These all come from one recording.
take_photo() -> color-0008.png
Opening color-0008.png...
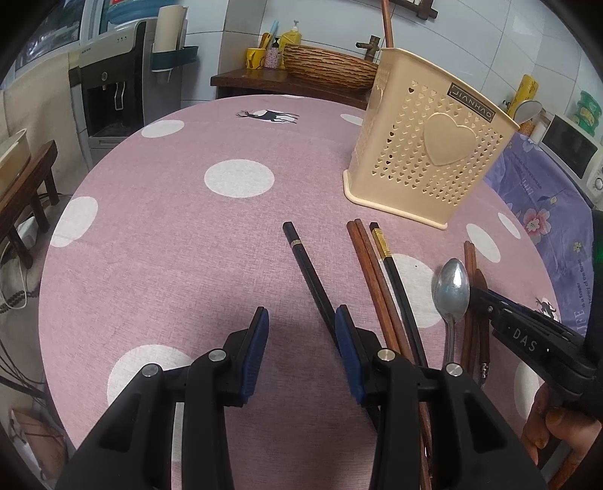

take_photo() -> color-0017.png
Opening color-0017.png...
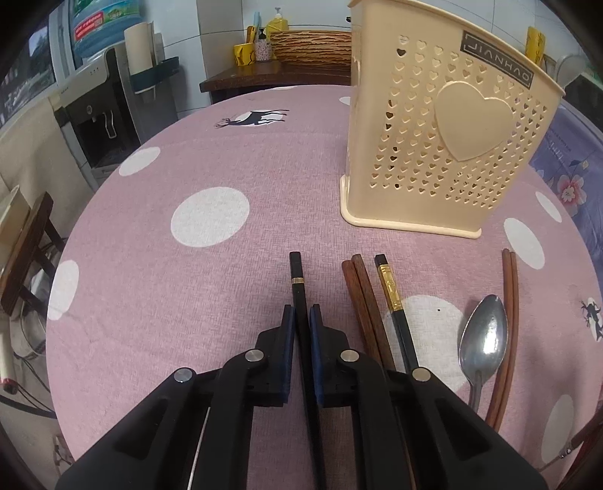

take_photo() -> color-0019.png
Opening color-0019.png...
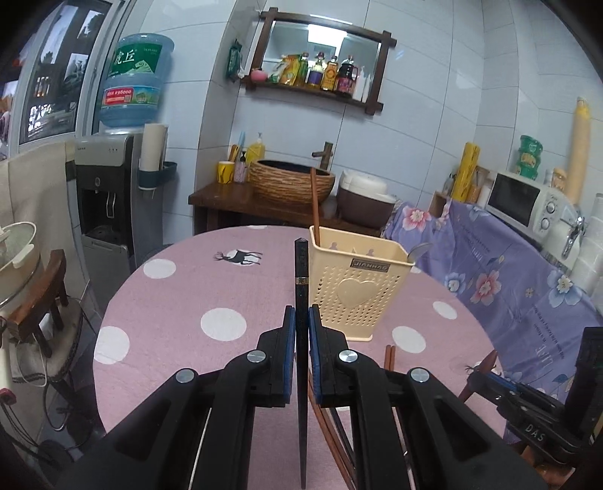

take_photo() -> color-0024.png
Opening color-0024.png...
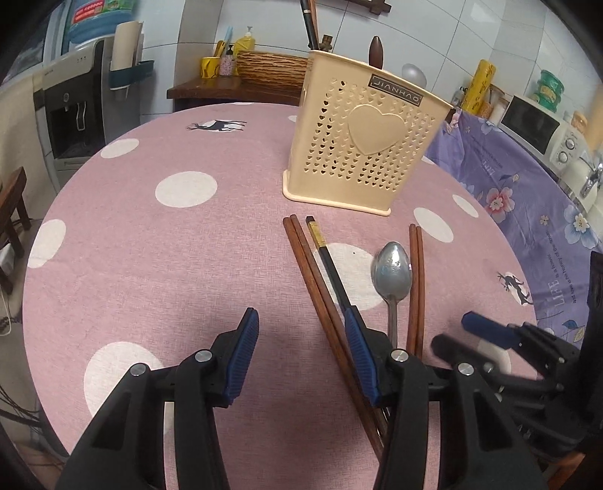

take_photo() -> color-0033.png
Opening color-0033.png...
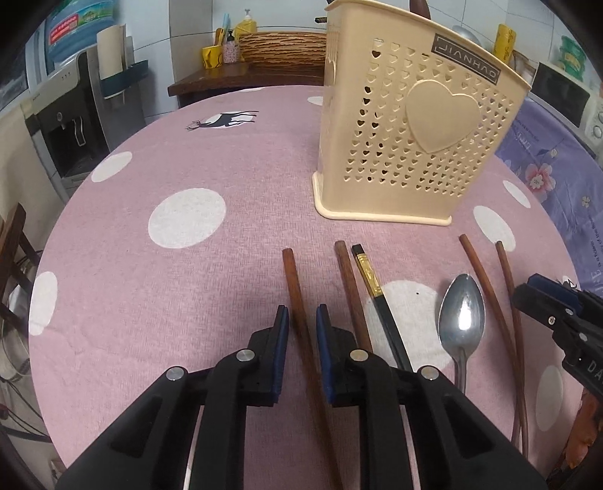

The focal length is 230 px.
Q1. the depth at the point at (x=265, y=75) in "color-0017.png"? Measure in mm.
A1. That's 532 mm.

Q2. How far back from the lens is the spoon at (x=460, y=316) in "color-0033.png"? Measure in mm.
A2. It's about 118 mm away.

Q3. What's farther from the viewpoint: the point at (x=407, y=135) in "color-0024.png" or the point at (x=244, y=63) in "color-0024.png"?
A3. The point at (x=244, y=63) in "color-0024.png" is further.

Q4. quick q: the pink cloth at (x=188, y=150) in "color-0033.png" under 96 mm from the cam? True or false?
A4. False.

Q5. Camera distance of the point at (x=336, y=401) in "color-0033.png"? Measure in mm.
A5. 64 mm.

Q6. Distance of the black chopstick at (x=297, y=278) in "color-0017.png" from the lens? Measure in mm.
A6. It's 139 mm away.

